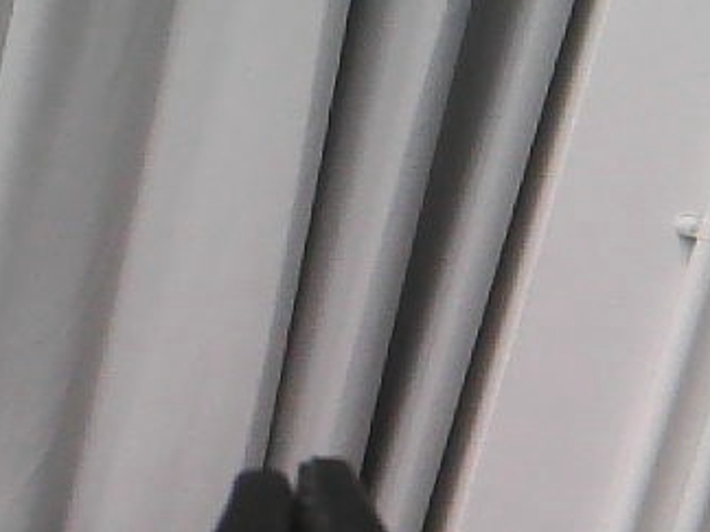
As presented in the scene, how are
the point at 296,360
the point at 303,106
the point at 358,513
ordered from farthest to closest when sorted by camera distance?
the point at 296,360 > the point at 303,106 > the point at 358,513

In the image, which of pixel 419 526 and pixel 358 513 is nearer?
pixel 358 513

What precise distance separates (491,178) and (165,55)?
0.250 meters

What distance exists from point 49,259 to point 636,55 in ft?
1.444

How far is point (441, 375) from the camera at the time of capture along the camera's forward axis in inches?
31.35

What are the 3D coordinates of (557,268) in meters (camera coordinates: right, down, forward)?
(0.147, 0.001, 0.792)

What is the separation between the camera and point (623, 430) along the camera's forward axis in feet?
2.679

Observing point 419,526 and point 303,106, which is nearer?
point 303,106

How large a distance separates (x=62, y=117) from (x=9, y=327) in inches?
6.03

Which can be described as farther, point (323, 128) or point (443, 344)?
point (443, 344)

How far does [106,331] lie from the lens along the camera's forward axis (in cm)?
79.1

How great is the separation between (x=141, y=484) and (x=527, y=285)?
321mm

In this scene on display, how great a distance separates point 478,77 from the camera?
778 mm

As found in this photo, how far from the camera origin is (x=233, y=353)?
0.770 m

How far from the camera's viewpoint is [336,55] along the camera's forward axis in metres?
0.731

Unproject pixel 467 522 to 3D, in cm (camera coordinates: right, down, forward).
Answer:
(8.4, 19.2, 81.6)

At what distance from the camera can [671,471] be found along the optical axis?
0.818 meters

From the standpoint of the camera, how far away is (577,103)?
2.535ft

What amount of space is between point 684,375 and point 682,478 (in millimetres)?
79

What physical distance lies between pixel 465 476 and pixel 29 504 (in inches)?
12.74

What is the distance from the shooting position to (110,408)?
2.605 feet

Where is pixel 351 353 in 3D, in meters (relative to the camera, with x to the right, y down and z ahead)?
(-0.003, 0.064, 0.781)

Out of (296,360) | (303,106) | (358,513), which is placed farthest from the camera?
(296,360)
